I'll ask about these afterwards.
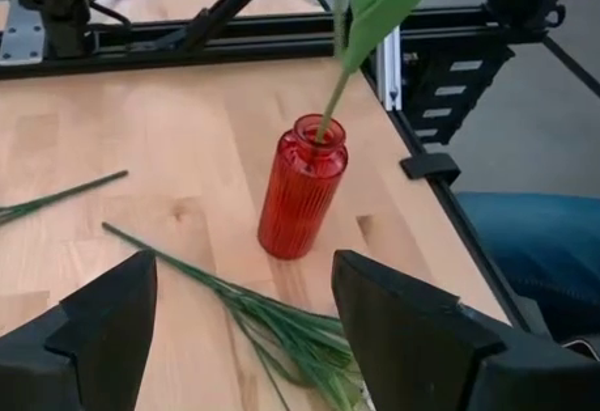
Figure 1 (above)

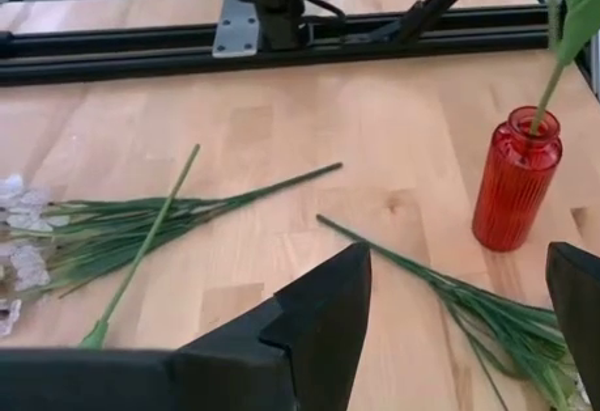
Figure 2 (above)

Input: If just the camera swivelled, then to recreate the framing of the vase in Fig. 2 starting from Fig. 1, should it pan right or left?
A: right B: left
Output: B: left
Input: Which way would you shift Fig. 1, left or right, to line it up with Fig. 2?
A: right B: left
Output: A: right
